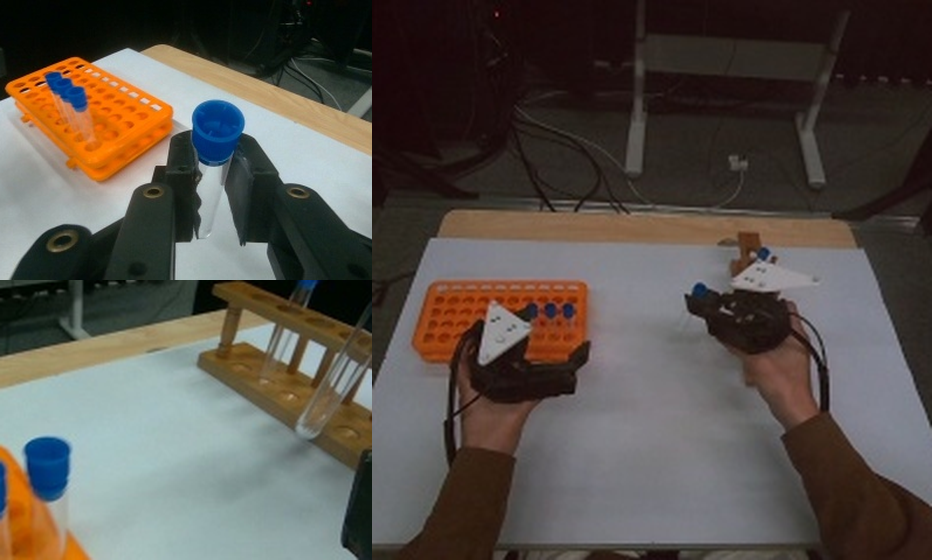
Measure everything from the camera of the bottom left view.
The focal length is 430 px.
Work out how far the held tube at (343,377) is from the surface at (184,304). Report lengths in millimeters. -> Looks like 2247 millimeters.
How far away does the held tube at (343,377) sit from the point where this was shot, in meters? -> 0.233 meters, roughly.
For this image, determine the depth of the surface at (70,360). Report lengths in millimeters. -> The surface at (70,360) sits about 483 millimeters away.
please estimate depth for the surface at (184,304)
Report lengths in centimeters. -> 239.6 centimeters or so.
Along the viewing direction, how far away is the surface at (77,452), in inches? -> I'd estimate 12.7 inches.
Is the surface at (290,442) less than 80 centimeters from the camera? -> yes
